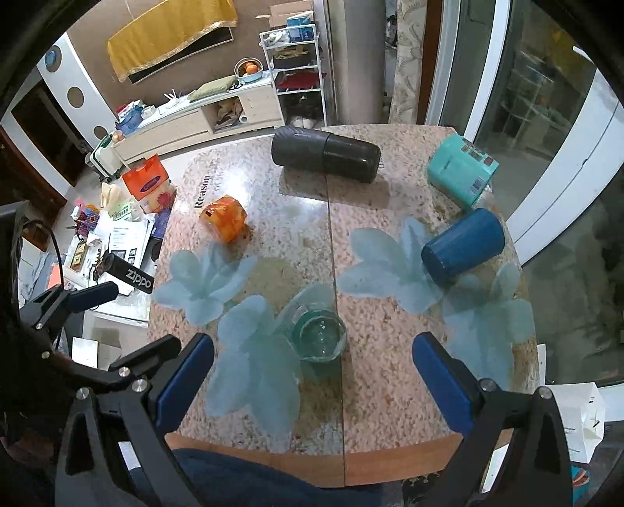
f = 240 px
Tell me the distance from the viewpoint to the surface at <322, 324>.
A) 0.469 metres B) 0.308 metres
B) 0.308 metres
Depth to the surface at <225, 231>, please.
A) 0.471 metres B) 0.336 metres
B) 0.336 metres
Please determine whether the surface at <206, 382> is closer to the camera than the surface at <344, 441>.
A) No B) Yes
A) No
From the surface at <322, 324>, how far is the surface at <395, 233>?
A) 0.173 metres B) 0.110 metres C) 0.045 metres D) 0.070 metres
A) 0.173 metres
What's the distance to the surface at <189, 78> from the camera position?
A) 1.342 metres B) 2.012 metres
A) 1.342 metres
